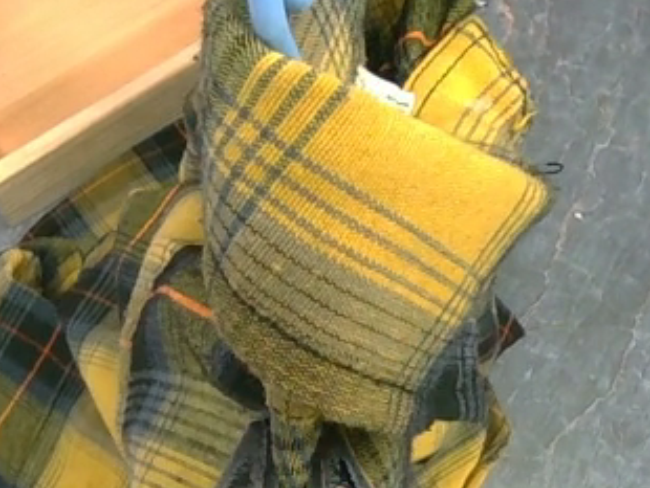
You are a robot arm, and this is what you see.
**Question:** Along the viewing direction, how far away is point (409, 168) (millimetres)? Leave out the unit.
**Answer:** 105

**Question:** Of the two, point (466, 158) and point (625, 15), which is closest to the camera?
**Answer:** point (466, 158)

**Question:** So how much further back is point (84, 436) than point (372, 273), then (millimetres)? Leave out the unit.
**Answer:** 350

